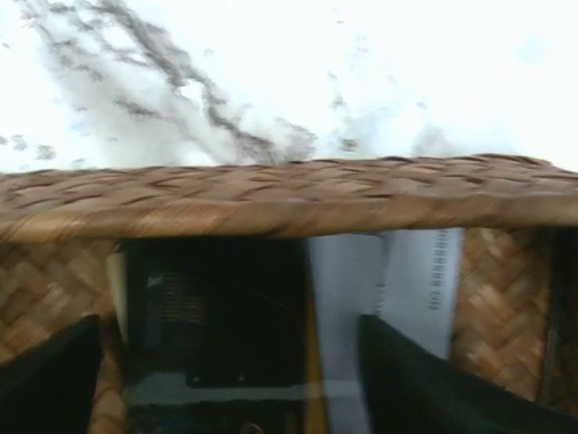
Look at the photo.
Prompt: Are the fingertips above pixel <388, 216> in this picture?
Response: No.

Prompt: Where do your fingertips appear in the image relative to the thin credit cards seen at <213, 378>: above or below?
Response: In the image, the fingertips are above the thin credit cards seen at <213, 378>.

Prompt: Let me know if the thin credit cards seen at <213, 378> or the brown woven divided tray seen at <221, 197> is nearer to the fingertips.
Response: The thin credit cards is closer.

